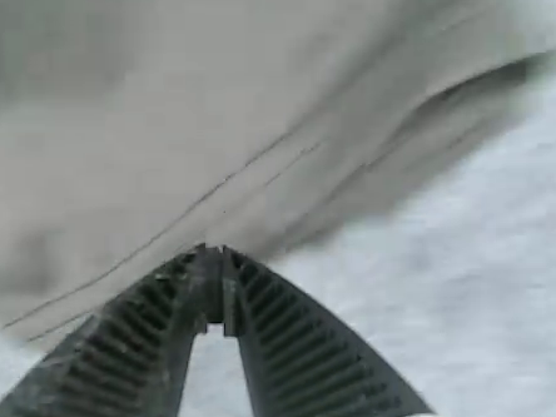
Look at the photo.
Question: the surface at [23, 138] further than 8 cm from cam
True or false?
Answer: True.

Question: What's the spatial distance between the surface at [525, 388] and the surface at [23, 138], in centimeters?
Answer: 19.0 cm.

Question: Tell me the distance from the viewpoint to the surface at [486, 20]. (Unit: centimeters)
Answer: 15.7 cm.

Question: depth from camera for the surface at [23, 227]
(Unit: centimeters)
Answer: 16.7 cm.

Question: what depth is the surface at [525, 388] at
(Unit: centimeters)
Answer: 21.2 cm.

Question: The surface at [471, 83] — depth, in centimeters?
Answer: 16.4 cm.

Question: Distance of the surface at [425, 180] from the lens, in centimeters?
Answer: 17.5 cm.

